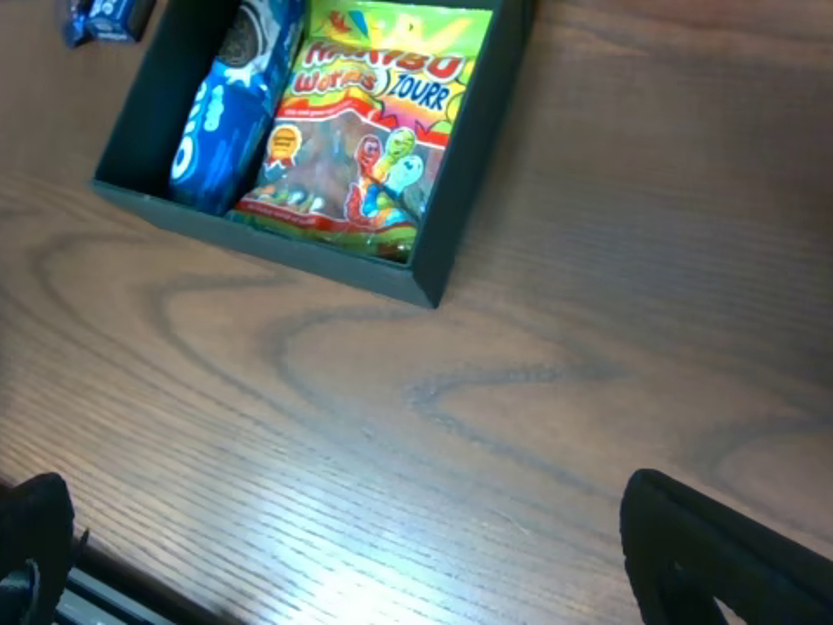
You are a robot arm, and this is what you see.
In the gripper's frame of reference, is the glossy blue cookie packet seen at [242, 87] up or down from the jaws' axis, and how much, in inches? 2.0 in up
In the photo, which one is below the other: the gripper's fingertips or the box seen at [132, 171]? the gripper's fingertips
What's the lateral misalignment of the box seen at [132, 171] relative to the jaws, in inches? 5.0 in left
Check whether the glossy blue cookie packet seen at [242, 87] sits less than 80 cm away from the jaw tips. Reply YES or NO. YES
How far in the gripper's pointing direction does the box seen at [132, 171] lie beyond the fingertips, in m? 0.270 m
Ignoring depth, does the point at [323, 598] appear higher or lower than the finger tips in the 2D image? lower
